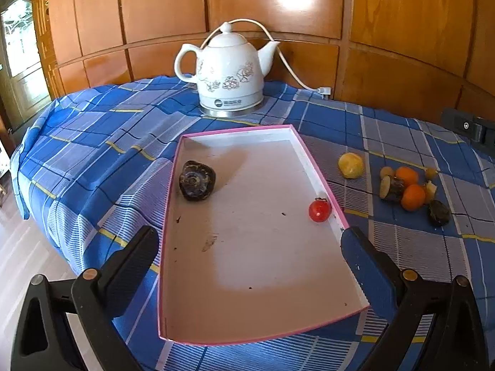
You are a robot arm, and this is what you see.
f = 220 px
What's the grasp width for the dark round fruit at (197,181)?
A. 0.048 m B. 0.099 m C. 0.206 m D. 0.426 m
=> A.
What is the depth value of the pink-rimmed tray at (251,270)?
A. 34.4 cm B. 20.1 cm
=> B.
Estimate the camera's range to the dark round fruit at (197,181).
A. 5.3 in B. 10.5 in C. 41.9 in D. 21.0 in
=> B.
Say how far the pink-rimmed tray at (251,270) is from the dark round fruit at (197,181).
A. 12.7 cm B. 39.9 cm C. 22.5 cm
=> A.
